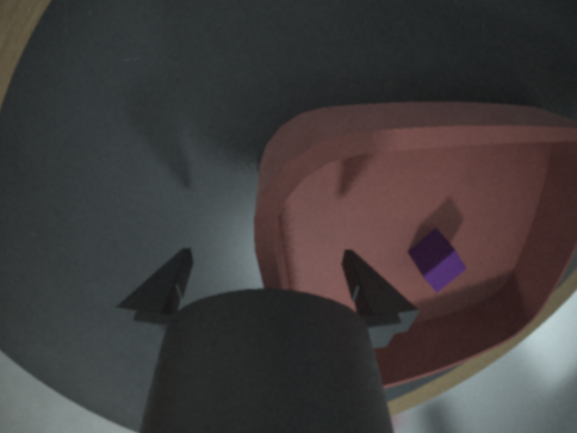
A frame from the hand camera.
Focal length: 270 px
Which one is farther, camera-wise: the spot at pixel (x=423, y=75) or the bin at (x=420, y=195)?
the bin at (x=420, y=195)
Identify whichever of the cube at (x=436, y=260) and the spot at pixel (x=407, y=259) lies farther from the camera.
the spot at pixel (x=407, y=259)
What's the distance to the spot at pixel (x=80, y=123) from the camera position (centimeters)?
12.4 cm
